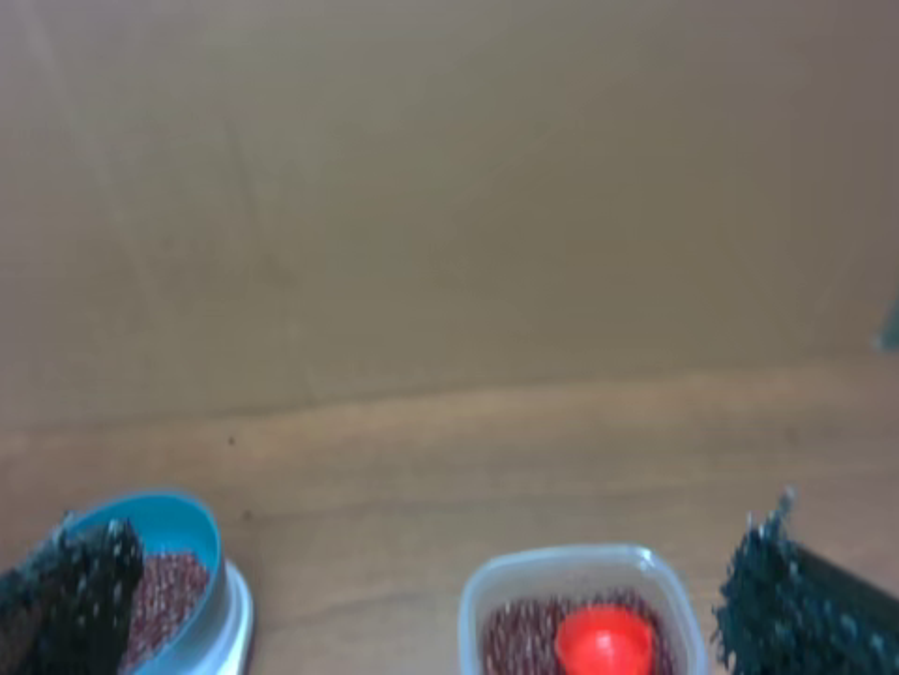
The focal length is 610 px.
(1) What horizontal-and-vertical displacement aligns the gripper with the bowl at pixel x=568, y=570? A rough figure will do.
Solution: right by 96 millimeters; down by 285 millimeters
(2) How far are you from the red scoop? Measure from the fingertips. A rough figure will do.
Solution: approx. 400 millimeters
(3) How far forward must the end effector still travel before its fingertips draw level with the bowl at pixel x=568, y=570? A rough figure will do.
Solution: approx. 276 millimeters
